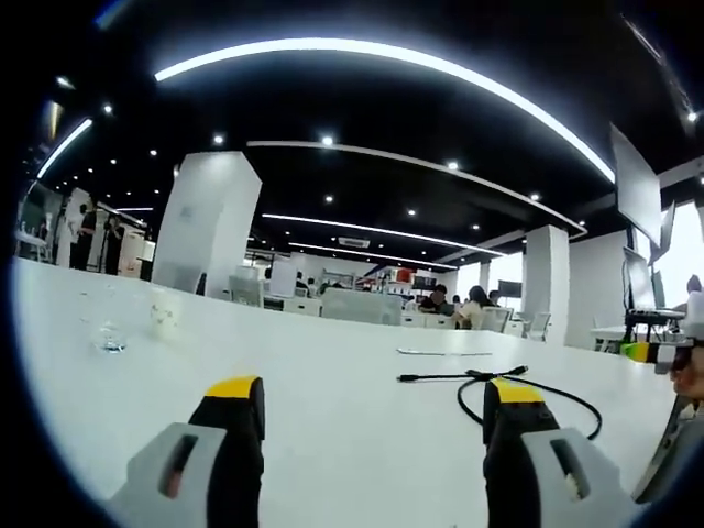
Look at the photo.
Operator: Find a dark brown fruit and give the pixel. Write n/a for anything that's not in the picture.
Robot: n/a
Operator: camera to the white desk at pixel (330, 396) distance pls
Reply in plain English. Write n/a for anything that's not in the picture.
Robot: Seen from the camera, the white desk at pixel (330, 396) lies at a depth of 0.26 metres.
